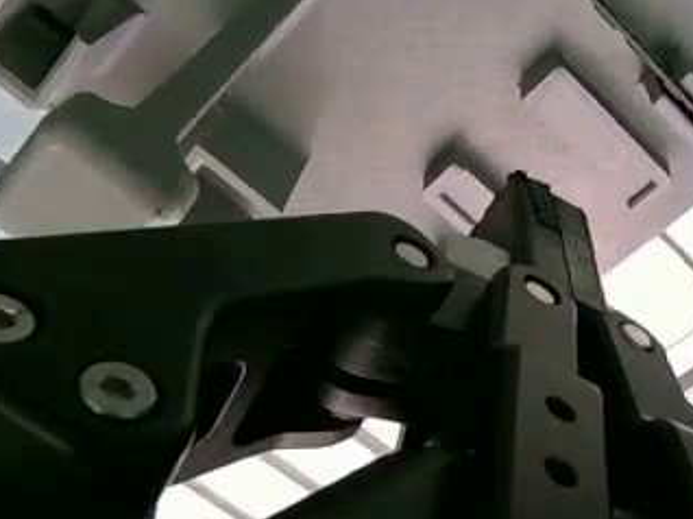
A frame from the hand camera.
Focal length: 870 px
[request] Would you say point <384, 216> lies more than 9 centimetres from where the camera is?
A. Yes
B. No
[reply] A. Yes
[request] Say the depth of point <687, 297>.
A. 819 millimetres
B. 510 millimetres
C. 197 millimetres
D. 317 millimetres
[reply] D. 317 millimetres
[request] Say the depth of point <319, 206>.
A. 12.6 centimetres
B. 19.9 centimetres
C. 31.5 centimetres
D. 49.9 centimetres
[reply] C. 31.5 centimetres
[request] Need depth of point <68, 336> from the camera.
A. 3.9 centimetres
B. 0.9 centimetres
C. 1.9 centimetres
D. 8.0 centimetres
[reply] D. 8.0 centimetres
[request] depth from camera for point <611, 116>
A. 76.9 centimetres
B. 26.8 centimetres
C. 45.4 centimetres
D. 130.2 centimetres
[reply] B. 26.8 centimetres
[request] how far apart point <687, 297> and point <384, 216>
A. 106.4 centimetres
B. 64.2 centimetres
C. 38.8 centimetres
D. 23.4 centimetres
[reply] D. 23.4 centimetres
